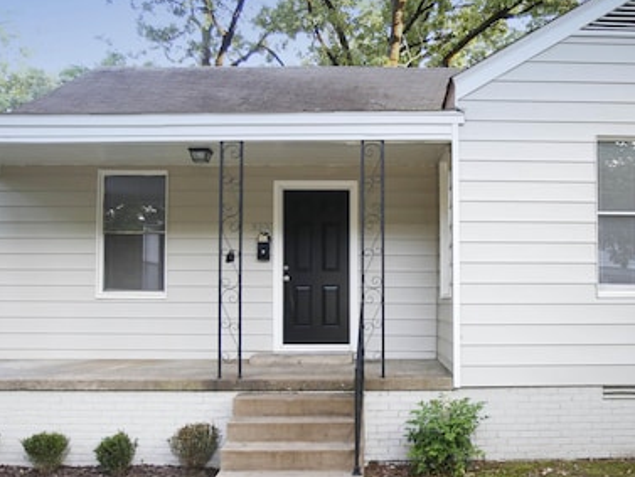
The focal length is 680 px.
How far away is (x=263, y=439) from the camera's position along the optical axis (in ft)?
17.3

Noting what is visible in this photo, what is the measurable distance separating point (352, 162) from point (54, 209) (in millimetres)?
3423

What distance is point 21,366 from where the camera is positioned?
7.00 meters

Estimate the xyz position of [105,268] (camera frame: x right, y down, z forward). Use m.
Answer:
(-2.40, 0.34, 7.83)

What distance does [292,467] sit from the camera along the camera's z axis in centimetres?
491

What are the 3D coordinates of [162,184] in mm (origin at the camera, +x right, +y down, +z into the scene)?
(-1771, -618, 7877)

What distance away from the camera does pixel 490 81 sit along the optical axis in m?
6.00

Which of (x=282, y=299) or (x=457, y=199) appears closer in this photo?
(x=457, y=199)

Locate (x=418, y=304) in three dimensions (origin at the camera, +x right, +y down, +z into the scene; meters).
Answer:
(1.13, 0.73, 7.53)

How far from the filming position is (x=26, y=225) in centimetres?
783

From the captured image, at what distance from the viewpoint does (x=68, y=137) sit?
6241 millimetres

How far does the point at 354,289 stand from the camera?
7.66 meters

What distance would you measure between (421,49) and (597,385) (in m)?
15.4

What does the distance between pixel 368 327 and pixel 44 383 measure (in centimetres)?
331

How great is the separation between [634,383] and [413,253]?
8.68 feet

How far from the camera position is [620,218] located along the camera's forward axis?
6.00m

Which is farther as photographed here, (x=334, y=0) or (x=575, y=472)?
(x=334, y=0)

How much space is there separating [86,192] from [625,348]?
19.3 ft

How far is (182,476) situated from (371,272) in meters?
3.10

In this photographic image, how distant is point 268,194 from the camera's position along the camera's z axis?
7768 millimetres

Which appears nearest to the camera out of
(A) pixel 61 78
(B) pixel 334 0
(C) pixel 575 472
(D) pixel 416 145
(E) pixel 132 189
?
(C) pixel 575 472

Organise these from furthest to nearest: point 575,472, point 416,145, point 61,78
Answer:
point 61,78 > point 416,145 > point 575,472

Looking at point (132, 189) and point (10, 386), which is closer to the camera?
point (10, 386)
